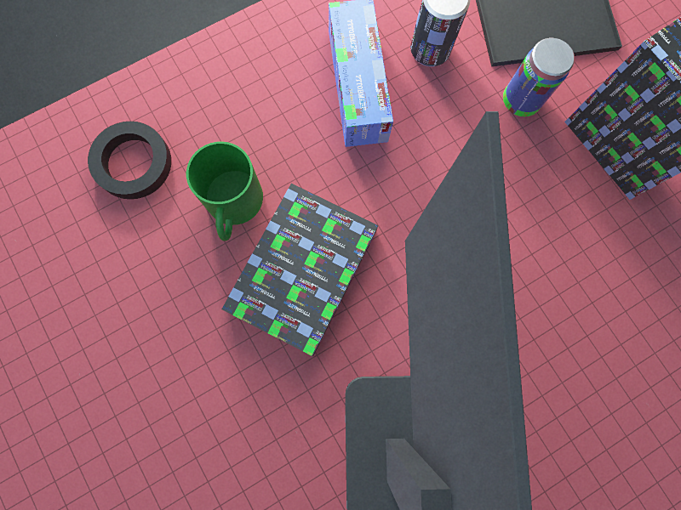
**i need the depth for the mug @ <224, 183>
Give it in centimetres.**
75.6

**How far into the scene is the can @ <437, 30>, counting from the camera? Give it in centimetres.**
71.5

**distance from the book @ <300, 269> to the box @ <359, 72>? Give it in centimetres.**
29.8

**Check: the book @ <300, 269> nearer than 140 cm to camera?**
Yes.

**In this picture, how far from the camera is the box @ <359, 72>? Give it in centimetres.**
72.6

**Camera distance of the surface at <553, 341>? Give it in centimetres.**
72.1

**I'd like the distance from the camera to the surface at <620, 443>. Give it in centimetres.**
69.4

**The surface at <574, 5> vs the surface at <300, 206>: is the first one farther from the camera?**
Yes.

